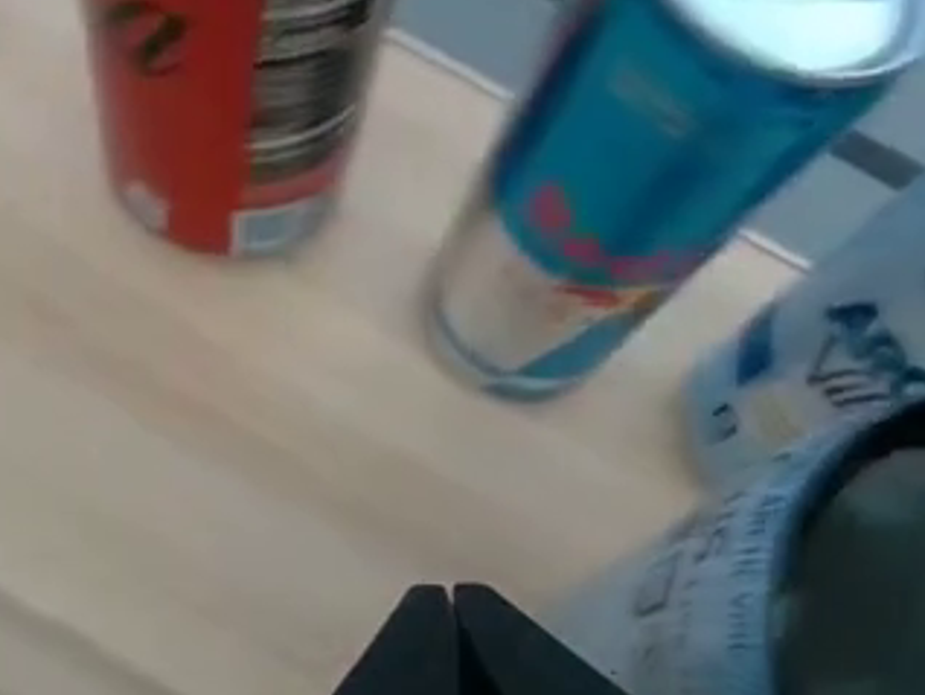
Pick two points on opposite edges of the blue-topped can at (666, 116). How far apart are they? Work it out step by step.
Physical size ≈ 4.6 cm
Edge pixels: (568, 12), (754, 208)
Apparent size = √((754 − 568)² + (208 − 12)²) = 270 px
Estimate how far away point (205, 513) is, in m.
0.23
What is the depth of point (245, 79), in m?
0.18
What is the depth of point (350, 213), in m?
0.27
